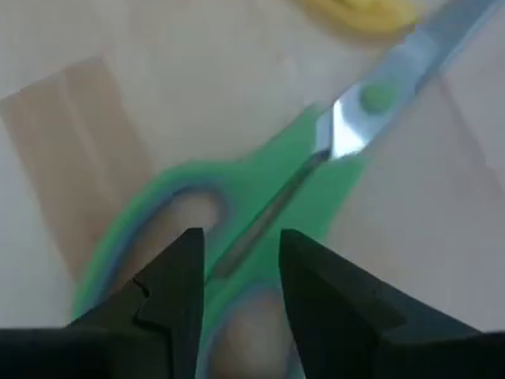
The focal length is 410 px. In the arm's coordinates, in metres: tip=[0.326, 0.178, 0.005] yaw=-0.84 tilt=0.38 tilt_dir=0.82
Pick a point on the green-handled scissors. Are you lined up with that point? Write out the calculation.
Green-handled scissors: pixel (215, 214)
Spot straight below the gripper: (239, 237)
Gap right in the picture ≈ -0.007 m
Gap up in the picture ≈ 0.007 m
Picture right, in the arm's axes = (cos(yaw), sin(yaw)) = (cos(-0.84), sin(-0.84)) = (0.667, -0.745)
Picture up, in the arm's axes = (-sin(yaw), cos(yaw)) = (0.745, 0.667)
Move = gap right · picture right + gap up · picture up = -0.007 · (0.667, -0.745) + 0.007 · (0.745, 0.667) = (0.001, 0.010) m
Target = tip + move = (0.326, 0.178) + (0.001, 0.010) = (0.327, 0.188) m
Length of the move = √(0.001² + 0.010²) = 0.010 m
Lined up (within 0.02 m)? 0.010 < 0.02, so yes
